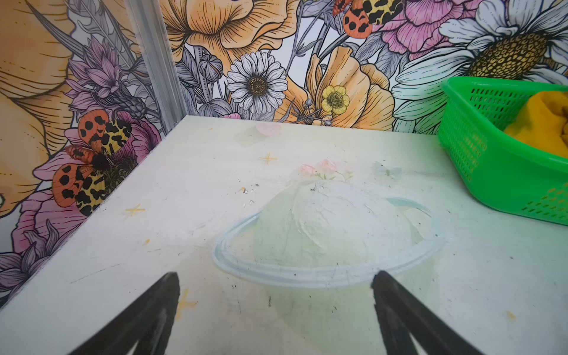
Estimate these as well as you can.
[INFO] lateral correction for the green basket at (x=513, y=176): right
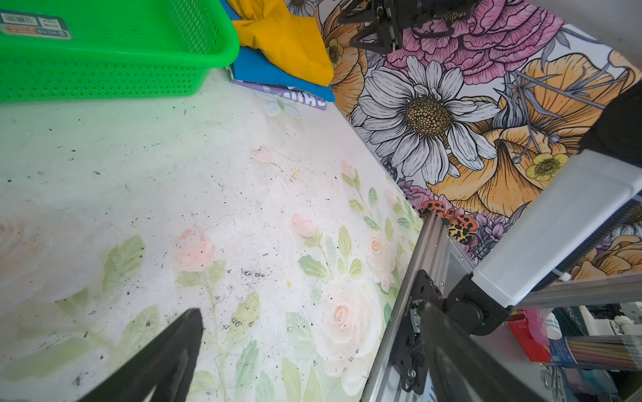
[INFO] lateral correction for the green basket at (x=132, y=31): left
